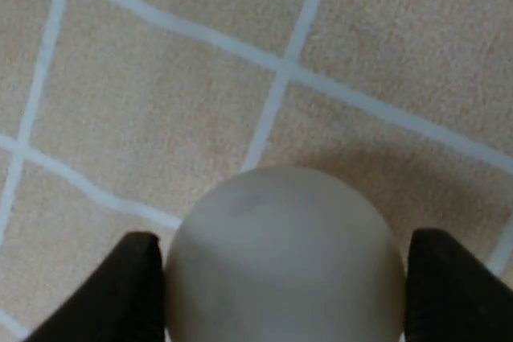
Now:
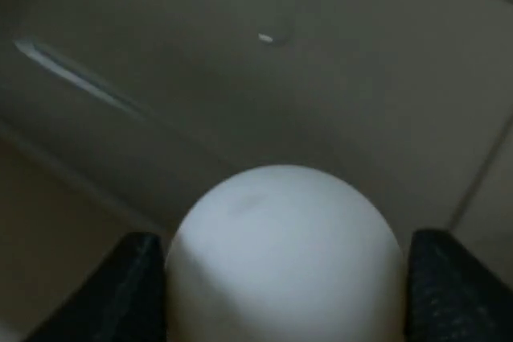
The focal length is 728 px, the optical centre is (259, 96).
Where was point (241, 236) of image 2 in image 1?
moved
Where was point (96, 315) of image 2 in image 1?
on the gripper
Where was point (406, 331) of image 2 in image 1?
on the gripper
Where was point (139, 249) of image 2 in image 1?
on the gripper
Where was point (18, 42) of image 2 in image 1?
out of view
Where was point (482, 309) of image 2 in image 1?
on the gripper
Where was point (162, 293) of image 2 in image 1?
on the gripper
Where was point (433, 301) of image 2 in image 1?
on the gripper
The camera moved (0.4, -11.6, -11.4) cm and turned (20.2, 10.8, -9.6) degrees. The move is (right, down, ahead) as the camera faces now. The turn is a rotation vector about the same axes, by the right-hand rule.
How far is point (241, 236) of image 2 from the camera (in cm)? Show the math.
Match in image 1: it moved, so can't triangulate
Depth by eye ~ 10.9 cm
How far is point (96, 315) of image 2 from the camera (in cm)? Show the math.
Match in image 1: it moves with the camera, so can't triangulate
Depth by eye ~ 8.9 cm
